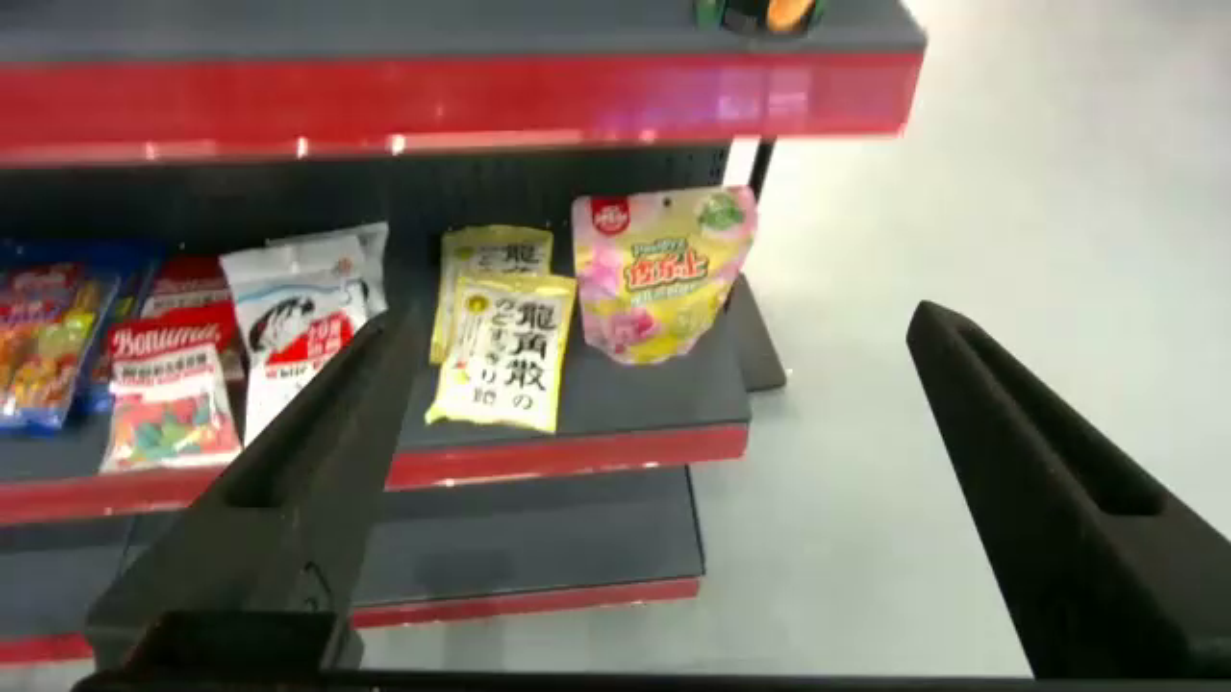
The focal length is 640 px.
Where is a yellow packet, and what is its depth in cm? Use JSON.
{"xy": [504, 354], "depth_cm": 65.6}
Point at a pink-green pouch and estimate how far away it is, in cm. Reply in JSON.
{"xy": [662, 270], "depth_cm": 59.1}
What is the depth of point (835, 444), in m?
1.238
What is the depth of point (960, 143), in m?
1.733
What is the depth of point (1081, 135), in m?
1.813
